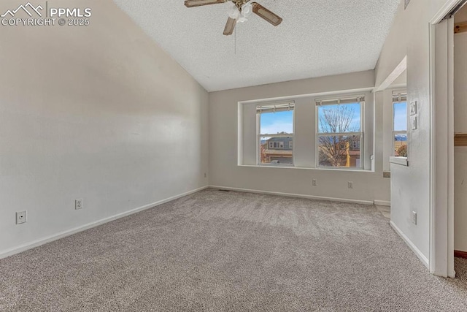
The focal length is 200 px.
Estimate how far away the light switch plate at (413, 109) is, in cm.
199.1
